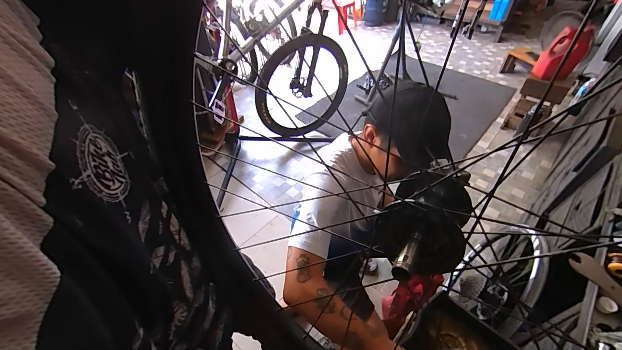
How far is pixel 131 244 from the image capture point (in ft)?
0.87

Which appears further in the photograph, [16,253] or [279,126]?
[279,126]

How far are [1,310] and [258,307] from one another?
32.5 cm

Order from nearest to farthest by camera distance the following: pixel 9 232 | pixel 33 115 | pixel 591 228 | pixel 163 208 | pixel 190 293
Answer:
pixel 9 232 → pixel 33 115 → pixel 163 208 → pixel 190 293 → pixel 591 228

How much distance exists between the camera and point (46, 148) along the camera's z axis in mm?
194

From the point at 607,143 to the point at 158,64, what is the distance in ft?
4.20

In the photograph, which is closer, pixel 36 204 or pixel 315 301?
pixel 36 204

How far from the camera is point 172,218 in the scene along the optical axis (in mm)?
358

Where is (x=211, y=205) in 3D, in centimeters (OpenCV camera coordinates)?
(-14.7, 4.4, 41.2)

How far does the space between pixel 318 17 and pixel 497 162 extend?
1526 millimetres

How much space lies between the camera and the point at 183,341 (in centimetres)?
41.0

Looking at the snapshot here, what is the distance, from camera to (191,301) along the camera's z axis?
1.242 ft

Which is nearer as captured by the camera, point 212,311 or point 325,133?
point 212,311

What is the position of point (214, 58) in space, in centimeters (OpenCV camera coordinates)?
(-44.4, -53.6, 129.0)

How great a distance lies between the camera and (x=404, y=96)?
0.62 metres

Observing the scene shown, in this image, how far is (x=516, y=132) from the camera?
2003 mm

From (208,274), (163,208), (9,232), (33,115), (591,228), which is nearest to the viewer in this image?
(9,232)

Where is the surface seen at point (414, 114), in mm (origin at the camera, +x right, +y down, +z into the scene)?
(222, -129, 600)

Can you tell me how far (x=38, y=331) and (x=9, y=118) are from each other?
0.14 m

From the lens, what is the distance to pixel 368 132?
0.68 meters

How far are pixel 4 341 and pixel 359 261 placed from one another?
1.03 metres

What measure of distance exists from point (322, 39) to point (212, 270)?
5.323 feet

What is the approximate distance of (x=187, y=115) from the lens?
0.35 meters
